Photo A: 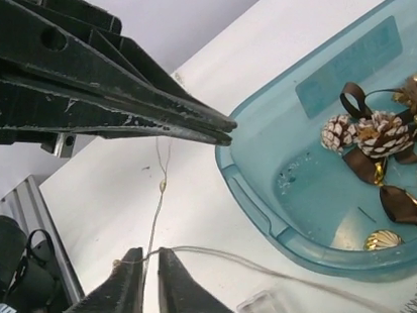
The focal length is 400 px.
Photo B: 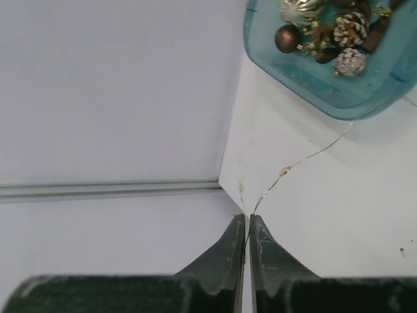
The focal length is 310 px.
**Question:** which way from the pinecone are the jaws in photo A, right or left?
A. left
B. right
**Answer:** A

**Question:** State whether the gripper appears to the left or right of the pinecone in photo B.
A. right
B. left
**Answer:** B

